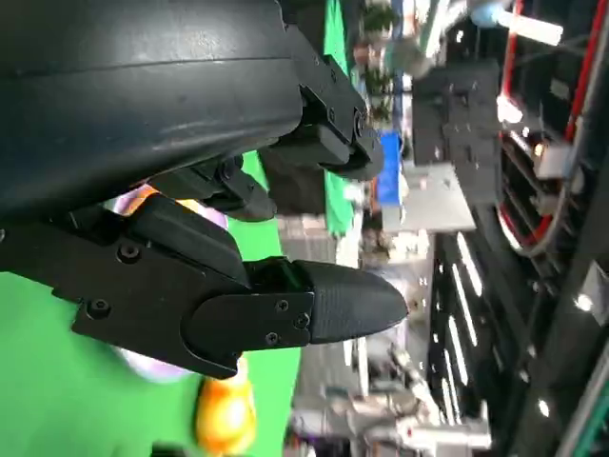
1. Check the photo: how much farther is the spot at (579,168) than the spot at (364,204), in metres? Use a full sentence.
The depth of the spot at (579,168) exceeds that of the spot at (364,204) by 1.99 m.
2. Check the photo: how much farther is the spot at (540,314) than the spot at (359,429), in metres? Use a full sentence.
The depth of the spot at (540,314) exceeds that of the spot at (359,429) by 1.36 m.
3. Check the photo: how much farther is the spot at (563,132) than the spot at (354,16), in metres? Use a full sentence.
The depth of the spot at (563,132) exceeds that of the spot at (354,16) by 2.51 m.
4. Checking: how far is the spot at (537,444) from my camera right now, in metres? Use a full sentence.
Looking through the camera, the spot at (537,444) is about 3.98 m away.
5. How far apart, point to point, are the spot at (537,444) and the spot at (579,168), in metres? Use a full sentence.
The direct distance between the spot at (537,444) and the spot at (579,168) works out to 2.95 m.
